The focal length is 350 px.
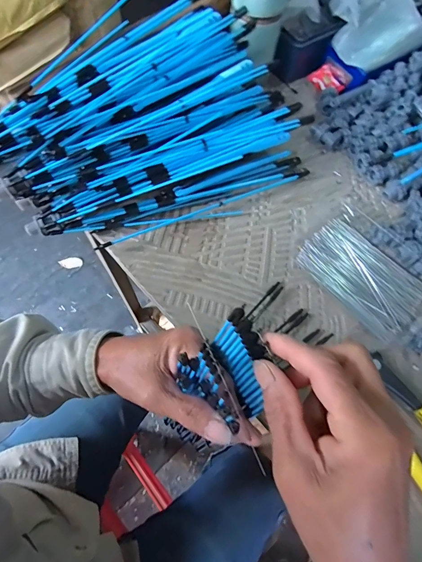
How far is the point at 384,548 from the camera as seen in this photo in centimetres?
17.0

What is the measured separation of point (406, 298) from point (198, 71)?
1.063 feet

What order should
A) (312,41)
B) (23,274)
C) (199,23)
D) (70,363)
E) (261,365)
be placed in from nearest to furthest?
(261,365) → (70,363) → (199,23) → (312,41) → (23,274)

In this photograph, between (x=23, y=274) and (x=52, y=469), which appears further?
(x=23, y=274)

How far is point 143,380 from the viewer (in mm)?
248

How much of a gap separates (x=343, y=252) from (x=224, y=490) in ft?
1.142

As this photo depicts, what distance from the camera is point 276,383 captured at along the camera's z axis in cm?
20.2

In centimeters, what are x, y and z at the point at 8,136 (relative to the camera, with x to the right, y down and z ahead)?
(-18.5, -13.3, 29.9)

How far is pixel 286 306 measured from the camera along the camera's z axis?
35.8 cm

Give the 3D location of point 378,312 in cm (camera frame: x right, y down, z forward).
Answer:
(16.9, 3.1, 36.4)

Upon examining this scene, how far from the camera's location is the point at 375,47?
420 mm

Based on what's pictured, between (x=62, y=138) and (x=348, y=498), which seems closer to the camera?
(x=348, y=498)

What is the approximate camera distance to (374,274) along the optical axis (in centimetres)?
38.0

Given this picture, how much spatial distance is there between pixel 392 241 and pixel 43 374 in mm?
364

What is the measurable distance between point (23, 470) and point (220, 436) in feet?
1.114

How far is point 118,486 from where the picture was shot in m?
0.940

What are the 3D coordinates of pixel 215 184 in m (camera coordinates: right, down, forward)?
(0.005, -0.112, 0.394)

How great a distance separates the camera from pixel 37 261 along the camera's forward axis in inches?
44.89

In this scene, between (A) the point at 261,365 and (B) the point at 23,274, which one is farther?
(B) the point at 23,274

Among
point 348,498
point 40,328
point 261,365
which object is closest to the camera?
point 348,498

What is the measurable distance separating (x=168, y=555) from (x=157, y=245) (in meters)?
0.374

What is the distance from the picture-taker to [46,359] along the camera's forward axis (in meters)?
0.275

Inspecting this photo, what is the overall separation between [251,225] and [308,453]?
25.9 centimetres
